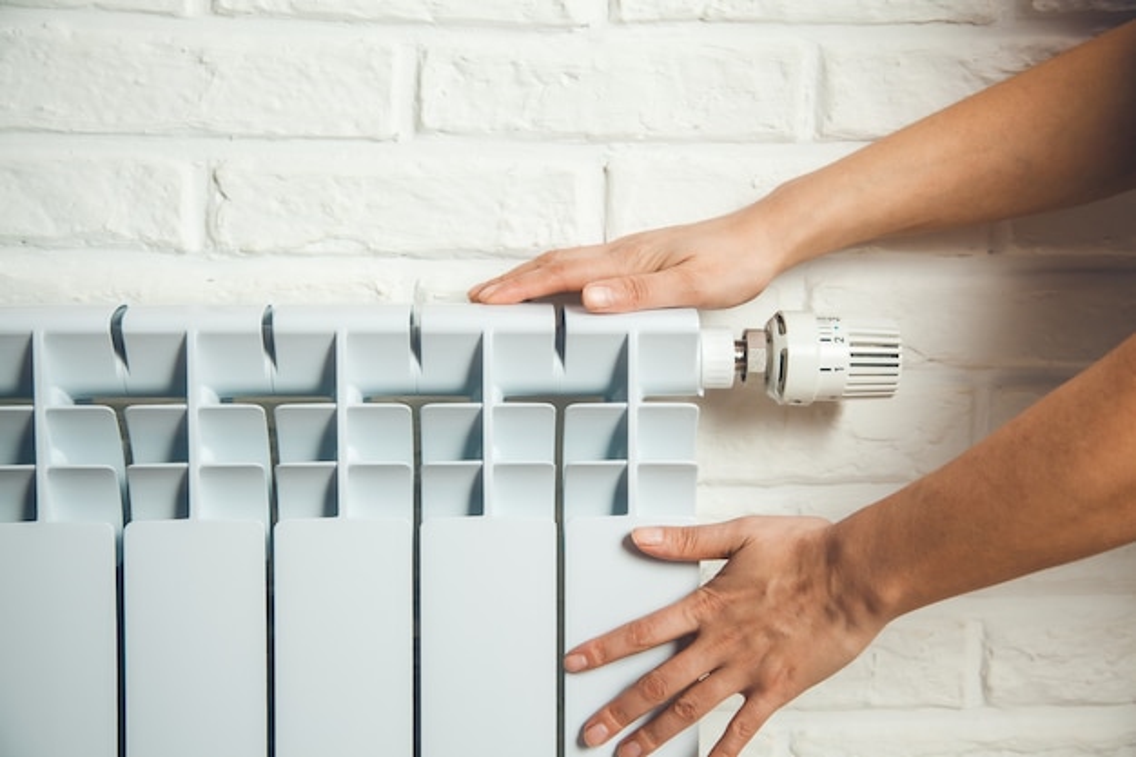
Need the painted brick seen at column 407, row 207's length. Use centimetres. 21.6 centimetres
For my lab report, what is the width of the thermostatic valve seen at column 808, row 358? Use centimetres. 4.8 centimetres
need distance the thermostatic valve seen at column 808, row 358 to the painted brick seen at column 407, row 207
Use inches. 9.4 inches
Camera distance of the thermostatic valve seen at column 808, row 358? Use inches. 30.6 inches
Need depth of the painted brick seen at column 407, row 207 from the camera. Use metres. 0.827 metres
